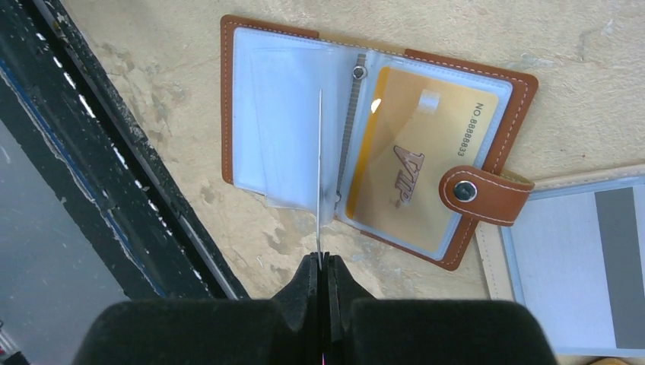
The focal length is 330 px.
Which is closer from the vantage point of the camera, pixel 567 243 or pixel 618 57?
pixel 618 57

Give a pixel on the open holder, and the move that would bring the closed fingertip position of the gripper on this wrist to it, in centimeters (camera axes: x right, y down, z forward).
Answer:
(244, 163), offset (-4.9, -4.1, 5.2)

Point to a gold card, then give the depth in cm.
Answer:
[421,171], 16.4 cm

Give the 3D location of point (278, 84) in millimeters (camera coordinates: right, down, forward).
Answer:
(-26, -53, 172)

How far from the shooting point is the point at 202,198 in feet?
0.816

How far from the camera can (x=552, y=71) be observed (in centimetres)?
13.7

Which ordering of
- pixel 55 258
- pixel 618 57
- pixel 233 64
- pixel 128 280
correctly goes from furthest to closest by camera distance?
pixel 55 258
pixel 128 280
pixel 233 64
pixel 618 57

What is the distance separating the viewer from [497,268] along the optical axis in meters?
0.174

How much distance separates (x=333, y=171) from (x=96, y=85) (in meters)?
0.198

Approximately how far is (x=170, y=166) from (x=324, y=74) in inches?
5.93

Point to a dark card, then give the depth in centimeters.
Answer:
(319, 152), 17.6 centimeters

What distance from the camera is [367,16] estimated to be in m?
0.156

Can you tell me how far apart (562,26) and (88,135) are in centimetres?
31.9

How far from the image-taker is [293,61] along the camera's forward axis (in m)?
0.166

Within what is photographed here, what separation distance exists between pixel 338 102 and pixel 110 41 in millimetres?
173

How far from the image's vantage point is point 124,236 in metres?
0.299

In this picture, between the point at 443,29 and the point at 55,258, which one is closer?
the point at 443,29

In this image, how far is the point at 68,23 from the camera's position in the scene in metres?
0.232

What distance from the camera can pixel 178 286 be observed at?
0.300 metres

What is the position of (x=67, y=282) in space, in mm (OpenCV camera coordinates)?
(-301, 110, 376)
